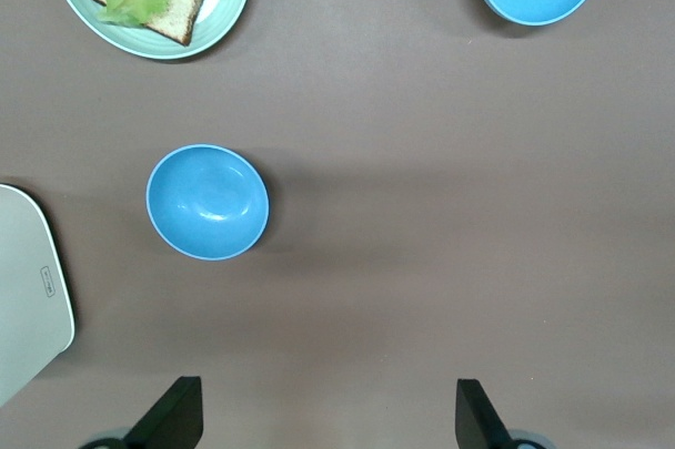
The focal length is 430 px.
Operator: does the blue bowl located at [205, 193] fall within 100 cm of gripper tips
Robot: yes
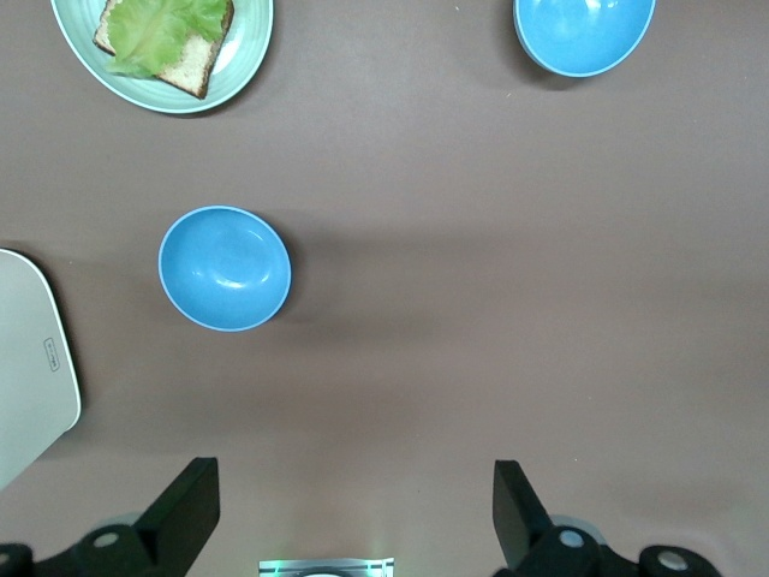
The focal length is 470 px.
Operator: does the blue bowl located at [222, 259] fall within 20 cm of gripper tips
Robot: no
